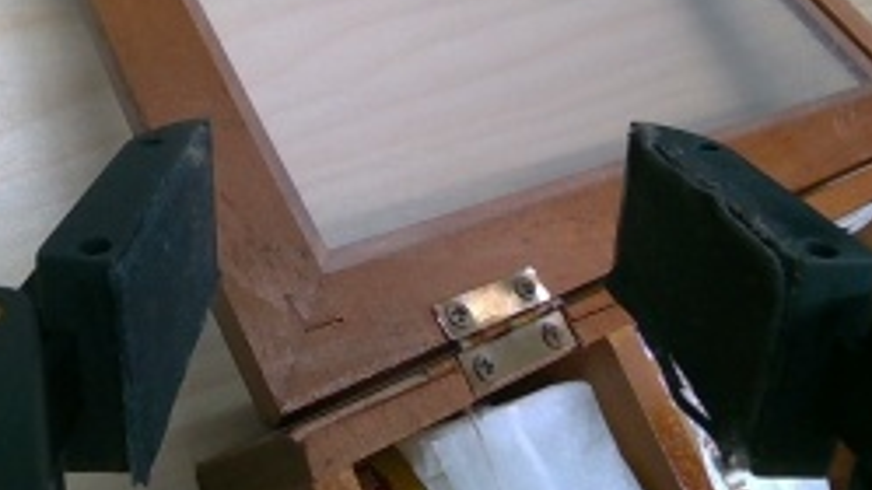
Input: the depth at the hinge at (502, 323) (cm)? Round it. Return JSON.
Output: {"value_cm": 13}
